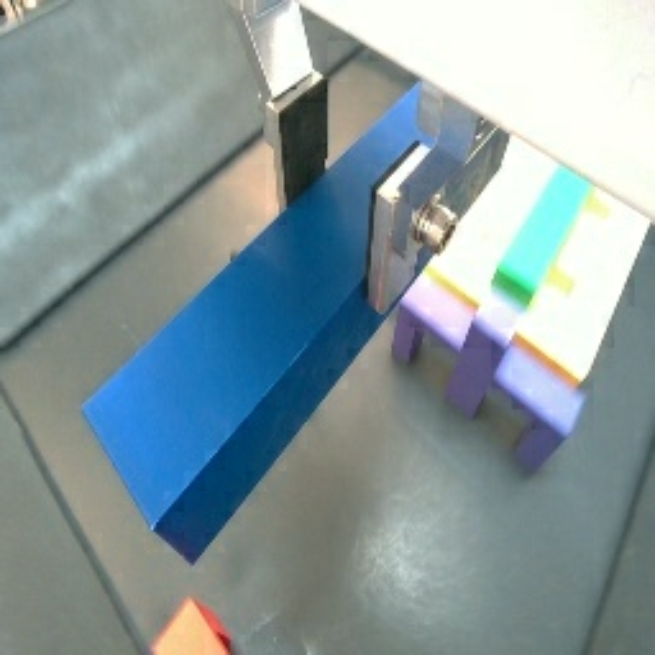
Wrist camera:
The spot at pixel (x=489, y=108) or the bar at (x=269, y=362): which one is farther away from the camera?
bar at (x=269, y=362)
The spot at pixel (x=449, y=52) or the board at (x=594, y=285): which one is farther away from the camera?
board at (x=594, y=285)
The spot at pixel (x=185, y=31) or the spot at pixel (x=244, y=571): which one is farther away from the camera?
spot at pixel (x=185, y=31)
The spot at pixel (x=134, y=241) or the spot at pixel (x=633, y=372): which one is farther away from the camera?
spot at pixel (x=134, y=241)
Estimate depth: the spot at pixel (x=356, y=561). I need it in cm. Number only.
32.7
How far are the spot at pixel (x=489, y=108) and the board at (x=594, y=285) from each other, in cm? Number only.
39.3
